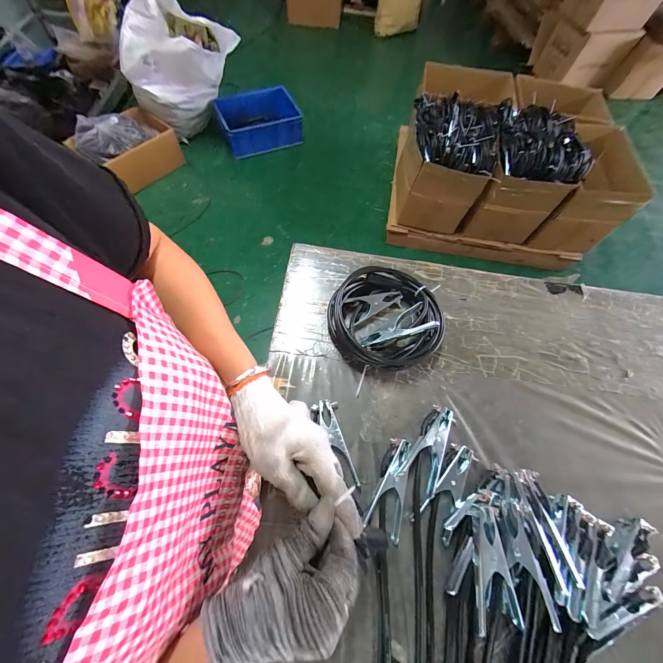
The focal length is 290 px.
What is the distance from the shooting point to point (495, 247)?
4.690 feet

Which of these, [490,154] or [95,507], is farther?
[490,154]

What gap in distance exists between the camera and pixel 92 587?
148 millimetres

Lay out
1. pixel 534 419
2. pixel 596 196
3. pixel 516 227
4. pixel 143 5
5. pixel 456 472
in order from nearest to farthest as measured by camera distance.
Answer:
1. pixel 456 472
2. pixel 534 419
3. pixel 596 196
4. pixel 516 227
5. pixel 143 5

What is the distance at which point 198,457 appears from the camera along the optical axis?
228 millimetres

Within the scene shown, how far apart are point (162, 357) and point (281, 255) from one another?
1407 millimetres

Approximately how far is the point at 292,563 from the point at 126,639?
0.103m

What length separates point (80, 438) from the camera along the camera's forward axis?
155mm

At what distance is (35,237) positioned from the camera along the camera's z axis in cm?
15.5

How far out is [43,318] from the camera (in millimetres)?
150

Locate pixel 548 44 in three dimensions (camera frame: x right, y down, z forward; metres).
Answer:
(1.281, -1.701, 1.729)

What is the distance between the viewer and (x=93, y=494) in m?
0.157

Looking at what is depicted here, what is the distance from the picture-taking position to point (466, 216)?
1.330 metres

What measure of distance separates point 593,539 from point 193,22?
2502 mm

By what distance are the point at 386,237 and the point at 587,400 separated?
1.210 m

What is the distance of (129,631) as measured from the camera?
0.519 feet

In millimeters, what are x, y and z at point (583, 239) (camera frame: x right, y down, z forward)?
(1102, -404, 1280)

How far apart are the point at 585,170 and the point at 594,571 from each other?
129.2 centimetres

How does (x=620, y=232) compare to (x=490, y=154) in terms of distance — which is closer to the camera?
(x=490, y=154)

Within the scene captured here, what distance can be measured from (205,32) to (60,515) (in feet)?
7.909

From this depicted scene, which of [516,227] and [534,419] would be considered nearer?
[534,419]

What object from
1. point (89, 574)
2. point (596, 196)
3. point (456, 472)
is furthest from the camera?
point (596, 196)

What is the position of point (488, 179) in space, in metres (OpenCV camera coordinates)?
(0.616, -0.598, 1.149)
